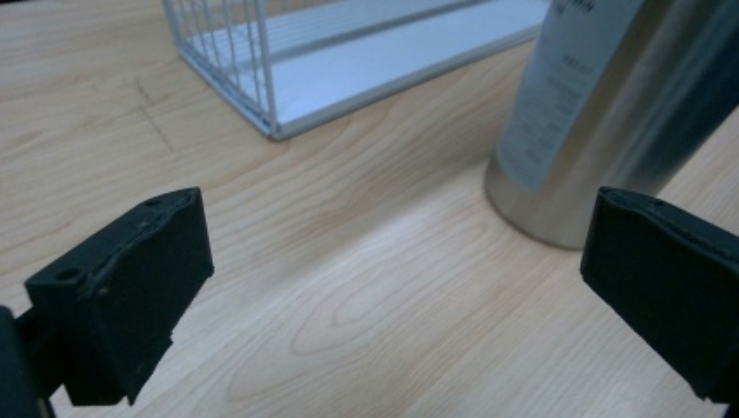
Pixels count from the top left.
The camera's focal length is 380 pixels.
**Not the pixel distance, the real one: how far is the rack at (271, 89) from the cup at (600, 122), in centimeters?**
approx. 17.7cm

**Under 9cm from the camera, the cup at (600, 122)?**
no

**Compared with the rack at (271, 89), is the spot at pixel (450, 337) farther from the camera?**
no

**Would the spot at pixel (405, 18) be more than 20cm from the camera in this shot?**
yes

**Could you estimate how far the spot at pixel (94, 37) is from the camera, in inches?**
approx. 13.4in

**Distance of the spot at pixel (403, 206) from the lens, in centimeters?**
approx. 22.5cm

